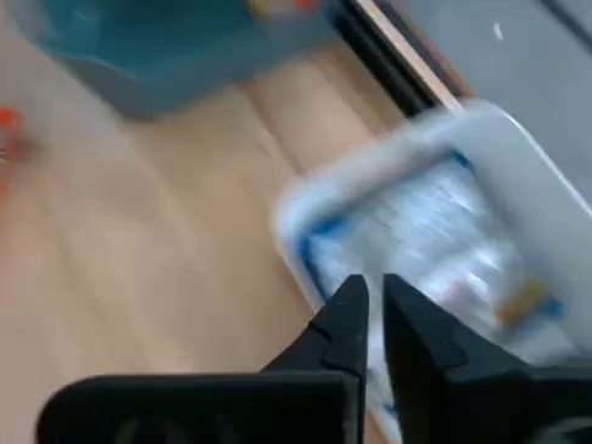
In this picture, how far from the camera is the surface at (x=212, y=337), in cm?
Looks like 24.7 centimetres.

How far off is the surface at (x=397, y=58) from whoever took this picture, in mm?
Looks like 292 millimetres.

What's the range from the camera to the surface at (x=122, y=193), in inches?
The surface at (x=122, y=193) sits about 11.1 inches away.

